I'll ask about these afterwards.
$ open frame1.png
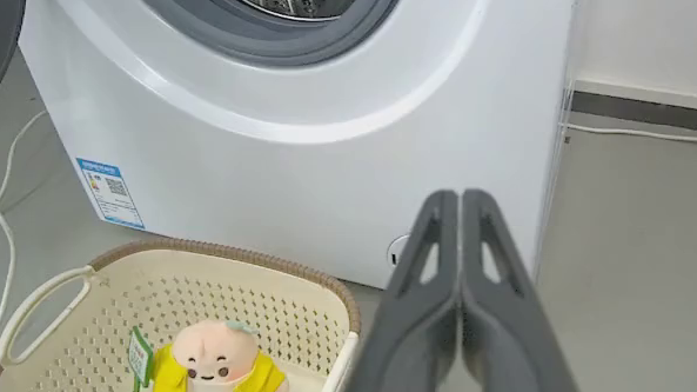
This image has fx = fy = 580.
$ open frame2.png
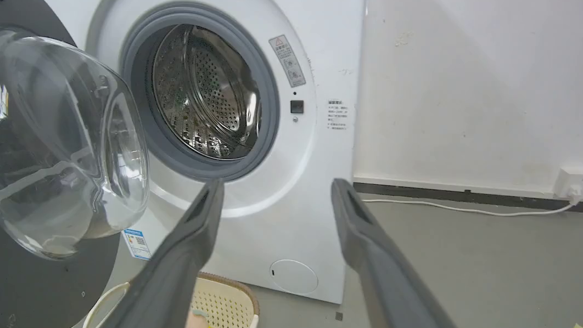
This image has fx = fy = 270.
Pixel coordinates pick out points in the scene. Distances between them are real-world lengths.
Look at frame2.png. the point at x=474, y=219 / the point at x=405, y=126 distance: 38cm
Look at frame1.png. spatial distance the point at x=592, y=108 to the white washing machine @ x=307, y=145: 64cm
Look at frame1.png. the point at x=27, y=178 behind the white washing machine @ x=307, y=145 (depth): 42cm
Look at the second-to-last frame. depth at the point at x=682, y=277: 73cm
